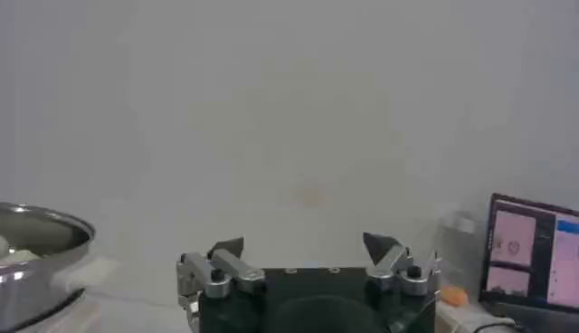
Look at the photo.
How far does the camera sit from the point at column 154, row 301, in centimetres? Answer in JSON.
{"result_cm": 67.4}
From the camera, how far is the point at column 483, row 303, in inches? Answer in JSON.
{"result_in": 26.0}
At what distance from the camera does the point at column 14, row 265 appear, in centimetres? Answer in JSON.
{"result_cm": 30.9}
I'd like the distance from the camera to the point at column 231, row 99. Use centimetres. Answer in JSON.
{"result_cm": 68.3}
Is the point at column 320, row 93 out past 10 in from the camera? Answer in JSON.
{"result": true}
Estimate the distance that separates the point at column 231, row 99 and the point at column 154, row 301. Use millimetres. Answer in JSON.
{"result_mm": 498}
